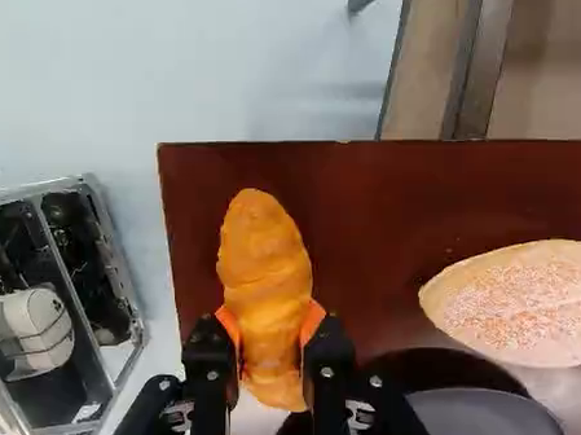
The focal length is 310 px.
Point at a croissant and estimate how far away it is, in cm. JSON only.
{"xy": [264, 253], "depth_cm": 14.7}
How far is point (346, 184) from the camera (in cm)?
17.4
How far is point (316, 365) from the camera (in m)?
0.133
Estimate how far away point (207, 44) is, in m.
0.792
